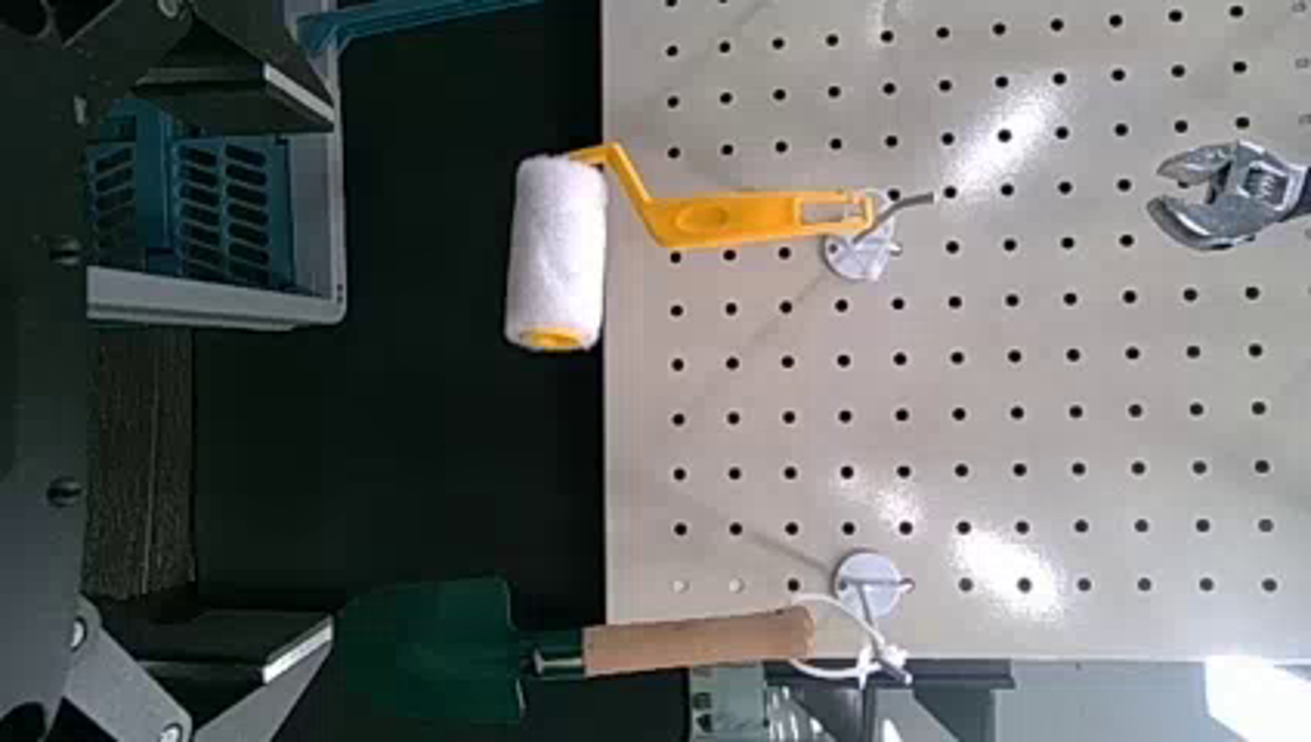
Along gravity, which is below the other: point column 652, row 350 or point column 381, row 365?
Point column 381, row 365 is lower.

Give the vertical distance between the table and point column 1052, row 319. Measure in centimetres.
It's 3.2 cm up.

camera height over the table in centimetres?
The camera is at 38.2 cm.

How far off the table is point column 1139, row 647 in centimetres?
It's 3.3 cm up.

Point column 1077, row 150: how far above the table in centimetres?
It's 3.2 cm up.

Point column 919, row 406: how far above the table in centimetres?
It's 3.1 cm up.

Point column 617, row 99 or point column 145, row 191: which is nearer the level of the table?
Point column 617, row 99 is lower.

